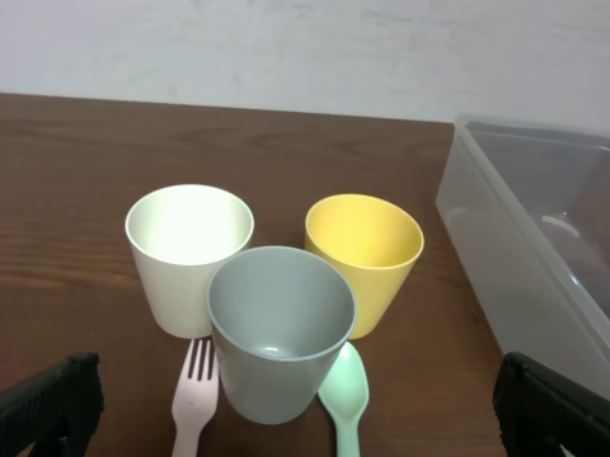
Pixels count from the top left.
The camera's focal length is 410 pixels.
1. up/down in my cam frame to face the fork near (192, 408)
down
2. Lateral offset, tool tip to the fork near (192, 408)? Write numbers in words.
left: fifty-nine millimetres
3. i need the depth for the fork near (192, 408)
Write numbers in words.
two hundred forty-two millimetres
